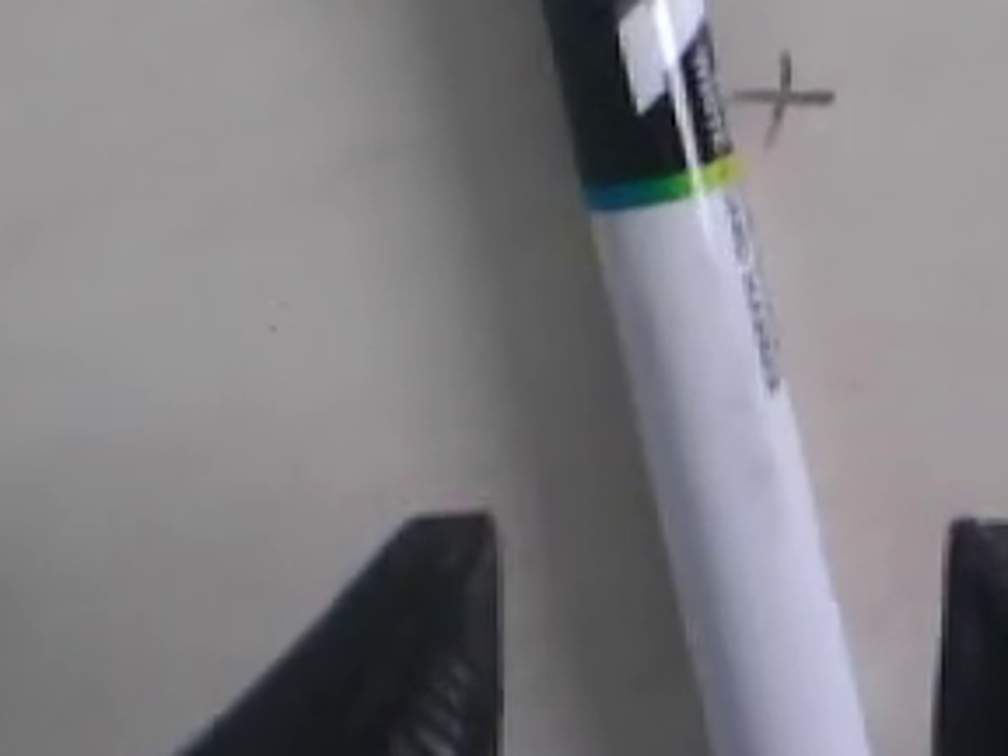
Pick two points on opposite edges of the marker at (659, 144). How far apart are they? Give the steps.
Actual span ~ 1.4 cm
Opposite edges: (578, 163), (724, 129)
Span in the image = sqrt((724 - 578)**2 + (163 - 129)**2) = 150 px
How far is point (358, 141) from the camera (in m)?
0.170
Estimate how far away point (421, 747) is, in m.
0.092
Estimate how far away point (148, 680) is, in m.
0.181
